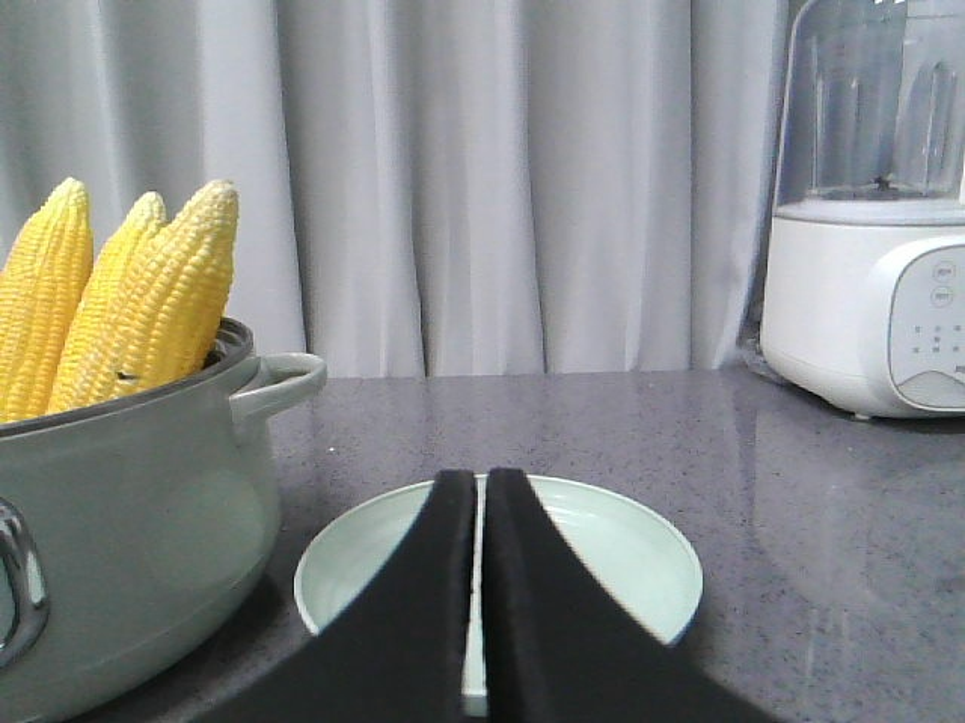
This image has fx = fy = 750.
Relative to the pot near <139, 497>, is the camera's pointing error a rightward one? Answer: yes
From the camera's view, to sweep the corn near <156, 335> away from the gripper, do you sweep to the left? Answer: yes
